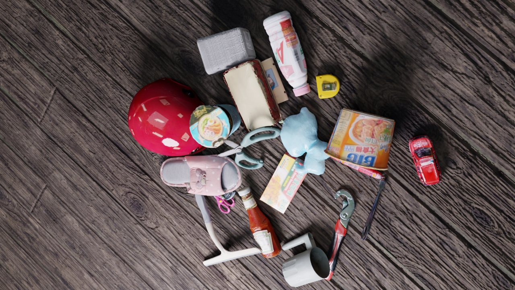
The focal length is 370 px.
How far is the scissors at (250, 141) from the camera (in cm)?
94.1
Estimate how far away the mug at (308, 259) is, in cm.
100.6
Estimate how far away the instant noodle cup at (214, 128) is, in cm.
96.0
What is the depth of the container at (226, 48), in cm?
92.1
